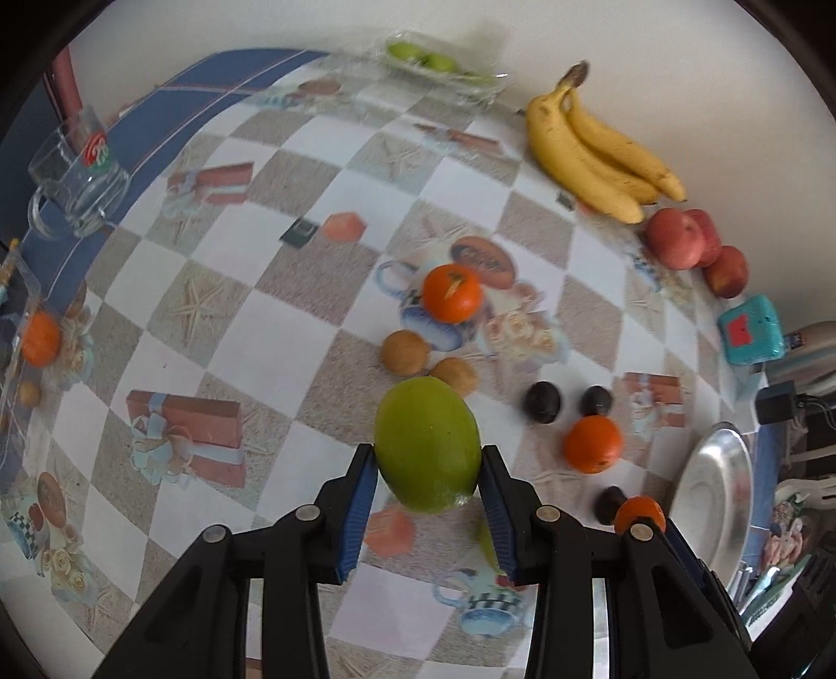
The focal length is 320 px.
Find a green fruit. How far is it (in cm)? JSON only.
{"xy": [428, 451], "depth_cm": 9.8}
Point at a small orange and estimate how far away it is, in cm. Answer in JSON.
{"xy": [451, 293], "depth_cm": 17.8}
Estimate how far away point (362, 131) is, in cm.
23.1
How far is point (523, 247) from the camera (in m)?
0.23
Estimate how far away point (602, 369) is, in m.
0.22
